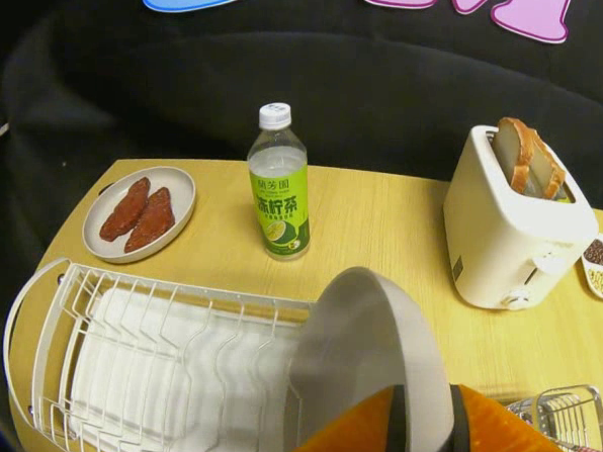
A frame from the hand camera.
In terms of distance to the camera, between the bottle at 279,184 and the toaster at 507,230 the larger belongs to the bottle.
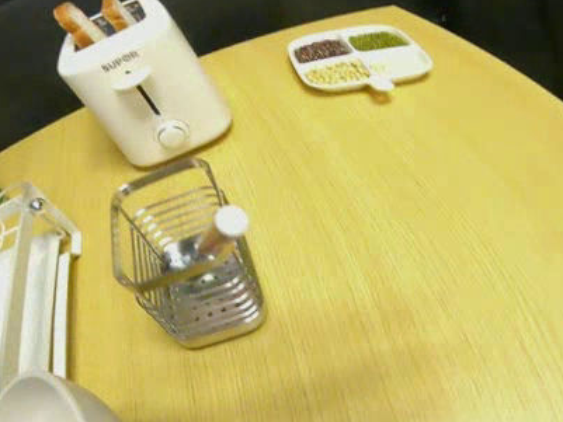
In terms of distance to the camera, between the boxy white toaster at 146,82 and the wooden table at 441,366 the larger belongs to the boxy white toaster.
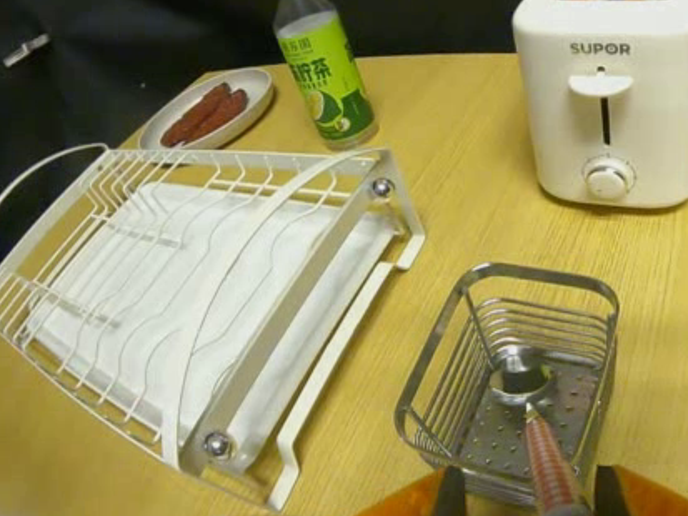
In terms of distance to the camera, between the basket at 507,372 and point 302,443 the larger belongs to point 302,443.
